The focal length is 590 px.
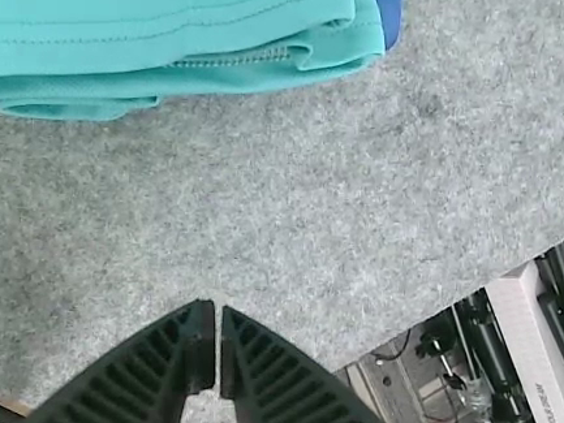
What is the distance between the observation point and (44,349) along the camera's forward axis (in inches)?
10.13

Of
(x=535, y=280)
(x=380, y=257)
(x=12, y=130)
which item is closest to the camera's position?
(x=12, y=130)

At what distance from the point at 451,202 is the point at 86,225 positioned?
0.602 feet

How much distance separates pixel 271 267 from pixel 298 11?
0.429ft

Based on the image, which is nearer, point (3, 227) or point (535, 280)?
point (3, 227)

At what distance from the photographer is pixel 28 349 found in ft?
0.836

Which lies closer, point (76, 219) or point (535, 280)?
point (76, 219)

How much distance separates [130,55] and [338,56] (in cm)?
7.1

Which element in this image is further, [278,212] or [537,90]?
[537,90]

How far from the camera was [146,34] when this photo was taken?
195 mm

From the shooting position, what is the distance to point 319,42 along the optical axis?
20.1cm

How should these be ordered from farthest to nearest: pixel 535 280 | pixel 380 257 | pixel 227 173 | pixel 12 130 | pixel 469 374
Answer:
pixel 469 374, pixel 535 280, pixel 380 257, pixel 227 173, pixel 12 130

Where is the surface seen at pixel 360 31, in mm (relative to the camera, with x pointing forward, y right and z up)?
(209, 27, 63)

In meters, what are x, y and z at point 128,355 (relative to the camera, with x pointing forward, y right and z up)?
(0.111, -0.029, -0.028)

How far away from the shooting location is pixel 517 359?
44.75 inches

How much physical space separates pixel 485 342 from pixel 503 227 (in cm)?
89.4

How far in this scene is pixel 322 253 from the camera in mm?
293

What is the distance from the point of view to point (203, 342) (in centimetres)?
12.2

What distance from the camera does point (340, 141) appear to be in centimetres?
28.7

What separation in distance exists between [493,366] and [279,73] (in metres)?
1.089

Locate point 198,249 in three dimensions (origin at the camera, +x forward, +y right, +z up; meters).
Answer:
(0.272, -0.039, -0.018)

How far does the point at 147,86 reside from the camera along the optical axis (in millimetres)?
202

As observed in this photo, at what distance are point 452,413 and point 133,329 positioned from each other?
1.170 metres
